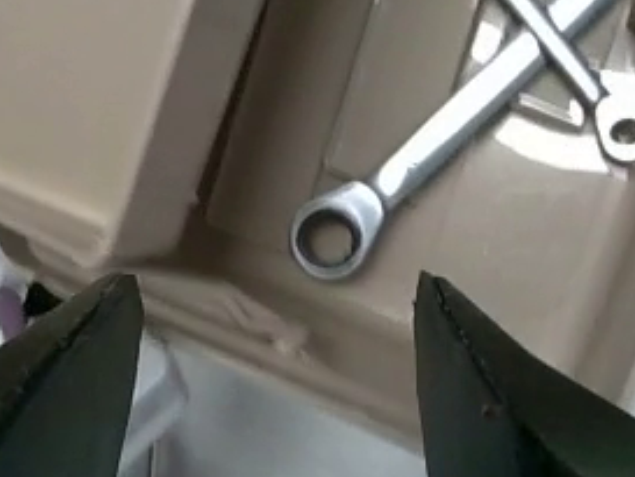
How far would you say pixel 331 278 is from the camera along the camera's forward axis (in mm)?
358

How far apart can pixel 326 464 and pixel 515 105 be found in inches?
6.55

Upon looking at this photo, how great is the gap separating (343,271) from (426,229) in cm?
4.0

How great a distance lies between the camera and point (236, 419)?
39.8 cm

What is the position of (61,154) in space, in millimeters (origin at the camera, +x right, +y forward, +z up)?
(-78, 277, 26)

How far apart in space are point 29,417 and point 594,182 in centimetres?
29.4

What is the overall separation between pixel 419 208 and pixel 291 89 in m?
0.073

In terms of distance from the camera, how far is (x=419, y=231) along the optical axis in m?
0.371

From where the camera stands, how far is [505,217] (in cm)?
36.2

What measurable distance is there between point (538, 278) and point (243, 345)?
128 millimetres

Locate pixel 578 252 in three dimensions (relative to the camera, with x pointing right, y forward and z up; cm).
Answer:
(10.1, 35.3, -0.5)

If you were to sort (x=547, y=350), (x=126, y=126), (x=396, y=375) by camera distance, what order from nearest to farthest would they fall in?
(x=126, y=126) < (x=396, y=375) < (x=547, y=350)

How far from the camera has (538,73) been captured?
0.355 m

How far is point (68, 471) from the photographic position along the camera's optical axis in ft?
0.361

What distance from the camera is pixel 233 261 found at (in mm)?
387

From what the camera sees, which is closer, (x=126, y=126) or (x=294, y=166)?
(x=126, y=126)

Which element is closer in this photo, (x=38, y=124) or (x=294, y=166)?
(x=38, y=124)

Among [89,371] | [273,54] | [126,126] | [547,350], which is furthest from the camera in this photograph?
[273,54]

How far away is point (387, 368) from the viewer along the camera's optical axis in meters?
0.331

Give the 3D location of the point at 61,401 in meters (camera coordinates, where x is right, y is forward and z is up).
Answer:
(-0.029, 0.106, -0.019)

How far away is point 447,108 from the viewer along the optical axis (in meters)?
0.356

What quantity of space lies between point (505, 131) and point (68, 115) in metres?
0.174

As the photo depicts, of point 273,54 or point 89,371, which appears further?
point 273,54
